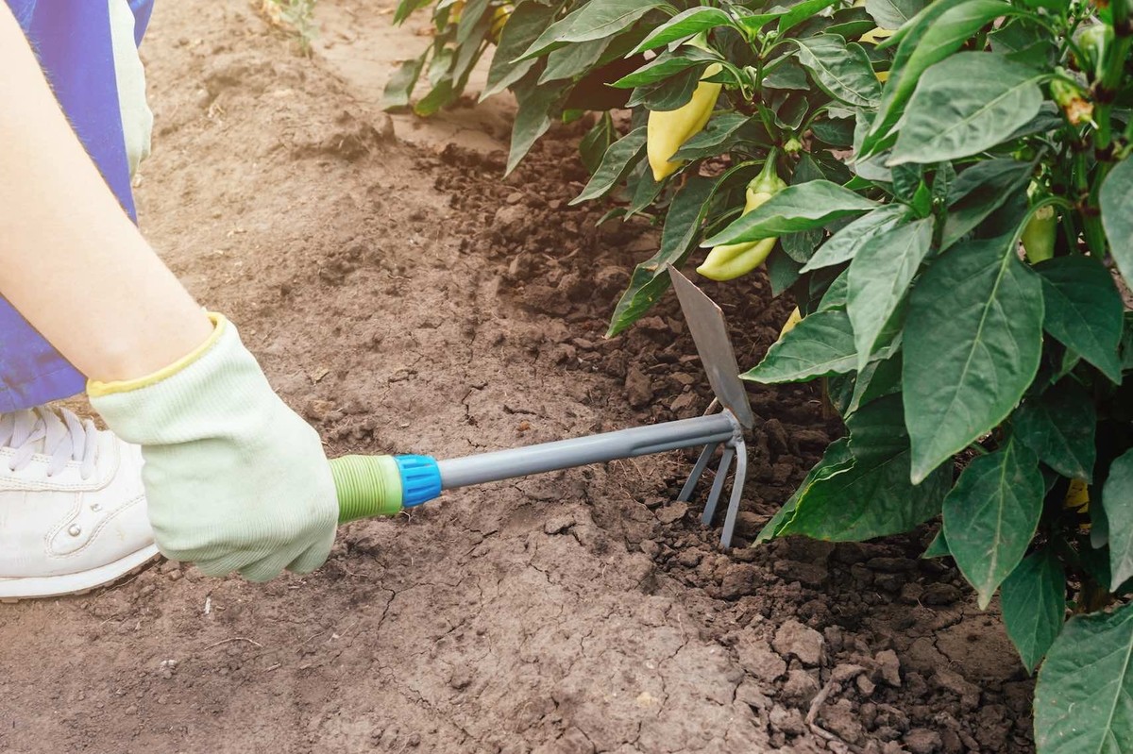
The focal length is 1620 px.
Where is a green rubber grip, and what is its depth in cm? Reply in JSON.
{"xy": [366, 486], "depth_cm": 101.2}
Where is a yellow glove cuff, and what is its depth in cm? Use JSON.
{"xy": [163, 372], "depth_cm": 90.7}
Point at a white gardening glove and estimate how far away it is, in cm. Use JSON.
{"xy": [226, 462], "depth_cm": 95.1}
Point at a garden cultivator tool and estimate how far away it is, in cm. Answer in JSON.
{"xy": [481, 468], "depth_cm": 106.0}
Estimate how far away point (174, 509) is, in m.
0.96
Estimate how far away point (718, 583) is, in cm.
110.4
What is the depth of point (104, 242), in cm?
88.6
